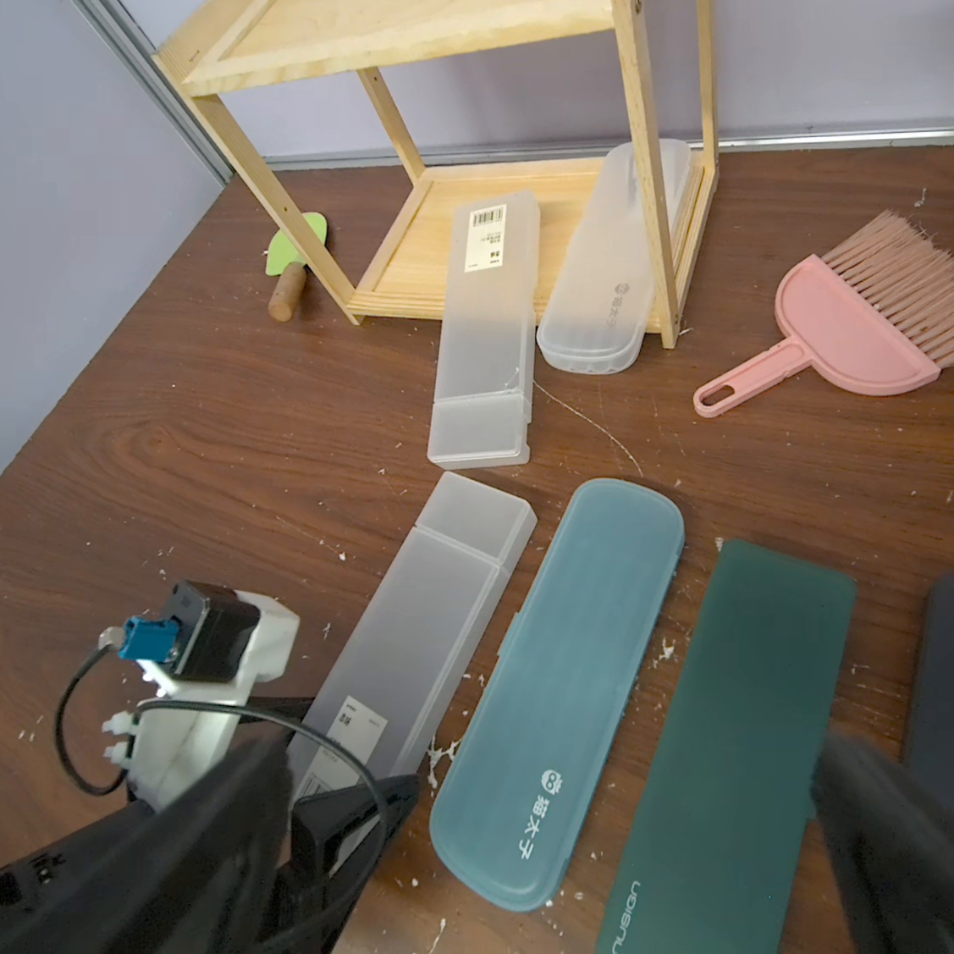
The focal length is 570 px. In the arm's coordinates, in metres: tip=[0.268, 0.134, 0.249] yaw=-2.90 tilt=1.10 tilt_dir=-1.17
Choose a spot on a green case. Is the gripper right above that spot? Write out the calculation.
Green case: pixel (715, 842)
Going straight down, the gripper lands at: (669, 845)
Offset right in the image ~ 0.021 m
Offset up in the image ~ 0.001 m
Image right, in the arm's axes = (cos(yaw), sin(yaw)) = (cos(-2.90), sin(-2.90)) = (-0.971, -0.239)
Image up, in the arm's axes = (-sin(yaw), cos(yaw)) = (0.239, -0.971)
Move = offset right * image right + offset up * image up = 0.021 * (-0.971, -0.239) + 0.001 * (0.239, -0.971) = (-0.020, -0.006) m
Target = tip + move = (0.268, 0.134) + (-0.020, -0.006) = (0.248, 0.128) m
Distance to move = sqrt((-0.020)**2 + (-0.006)**2) = 0.021 m
Lined up (within 0.02 m)? 0.021 >= 0.02, so no
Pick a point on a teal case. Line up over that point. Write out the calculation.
Teal case: pixel (517, 790)
Going straight down, the gripper lands at: (669, 845)
Offset right in the image ~ -0.076 m
Offset up in the image ~ 0.023 m
Image right, in the arm's axes = (cos(yaw), sin(yaw)) = (cos(-2.90), sin(-2.90)) = (-0.971, -0.239)
Image up, in the arm's axes = (-sin(yaw), cos(yaw)) = (0.239, -0.971)
Move = offset right * image right + offset up * image up = -0.076 * (-0.971, -0.239) + 0.023 * (0.239, -0.971) = (0.079, -0.004) m
Target = tip + move = (0.268, 0.134) + (0.079, -0.004) = (0.347, 0.130) m
Distance to move = sqrt(0.079**2 + (-0.004)**2) = 0.079 m
Lined up before the move (within 0.02 m)? 0.079 >= 0.02, so no
